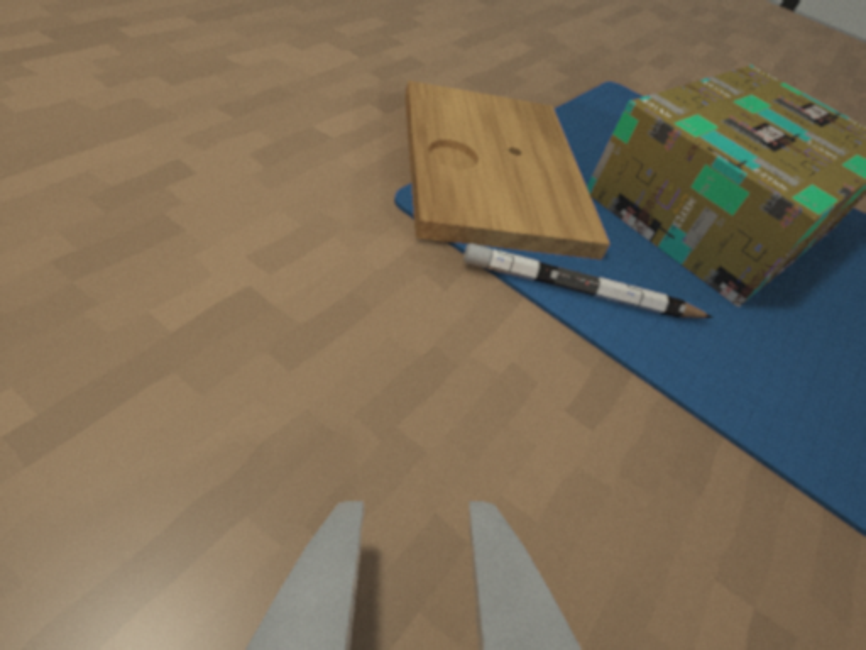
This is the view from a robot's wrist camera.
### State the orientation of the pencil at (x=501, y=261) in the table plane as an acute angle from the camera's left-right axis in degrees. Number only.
8

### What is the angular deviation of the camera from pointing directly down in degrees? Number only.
43

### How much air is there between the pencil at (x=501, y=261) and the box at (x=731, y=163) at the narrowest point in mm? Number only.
25

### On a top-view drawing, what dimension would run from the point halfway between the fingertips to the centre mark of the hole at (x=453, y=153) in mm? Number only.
198

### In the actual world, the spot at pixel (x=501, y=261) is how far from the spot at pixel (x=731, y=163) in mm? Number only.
112

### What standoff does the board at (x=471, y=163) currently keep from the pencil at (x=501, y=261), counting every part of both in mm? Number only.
7

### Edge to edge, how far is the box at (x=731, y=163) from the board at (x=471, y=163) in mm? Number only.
6

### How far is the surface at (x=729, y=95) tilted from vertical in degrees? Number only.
90

